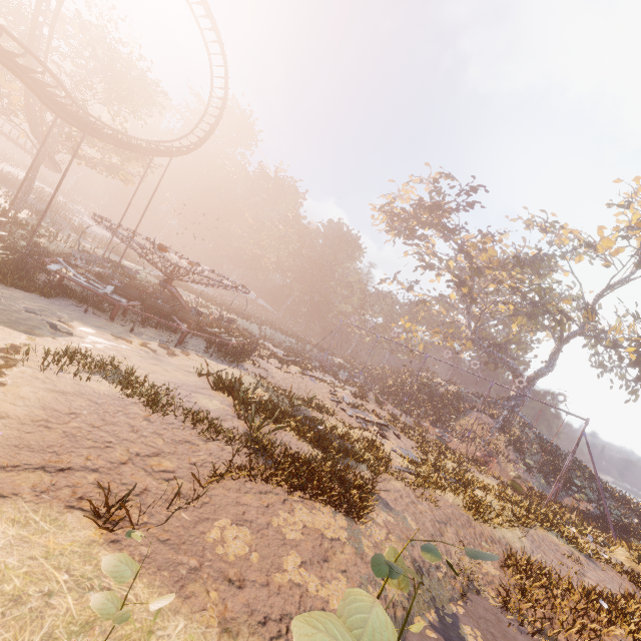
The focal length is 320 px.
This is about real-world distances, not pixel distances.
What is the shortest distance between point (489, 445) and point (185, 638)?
30.3 meters

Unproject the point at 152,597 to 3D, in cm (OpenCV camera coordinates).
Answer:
(-200, 330, 382)

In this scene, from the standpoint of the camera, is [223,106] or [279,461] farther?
[223,106]

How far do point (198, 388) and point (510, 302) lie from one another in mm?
39464

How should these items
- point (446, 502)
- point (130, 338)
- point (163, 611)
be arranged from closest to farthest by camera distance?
point (163, 611) < point (446, 502) < point (130, 338)

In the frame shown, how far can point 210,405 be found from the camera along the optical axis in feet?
33.8

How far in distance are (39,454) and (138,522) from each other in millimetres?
2015

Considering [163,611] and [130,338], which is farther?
[130,338]

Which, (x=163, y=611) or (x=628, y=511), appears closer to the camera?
(x=163, y=611)

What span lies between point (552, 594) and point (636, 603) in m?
4.42

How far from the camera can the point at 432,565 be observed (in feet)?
24.9

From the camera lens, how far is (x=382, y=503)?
30.1 ft

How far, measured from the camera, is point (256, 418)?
11094 mm

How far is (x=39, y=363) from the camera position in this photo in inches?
313

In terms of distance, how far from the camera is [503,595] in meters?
8.22

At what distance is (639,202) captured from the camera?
31625 mm

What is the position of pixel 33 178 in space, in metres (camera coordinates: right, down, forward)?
(-27.67, -13.67, 30.91)

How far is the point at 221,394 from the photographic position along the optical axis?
11.8 meters

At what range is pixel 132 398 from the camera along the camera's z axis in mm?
8391

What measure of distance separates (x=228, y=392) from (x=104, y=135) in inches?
891

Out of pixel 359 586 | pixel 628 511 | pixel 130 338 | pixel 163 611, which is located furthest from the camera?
pixel 628 511

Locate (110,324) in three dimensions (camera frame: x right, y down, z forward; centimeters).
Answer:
(-937, 16, 1430)

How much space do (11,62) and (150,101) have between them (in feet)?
71.7
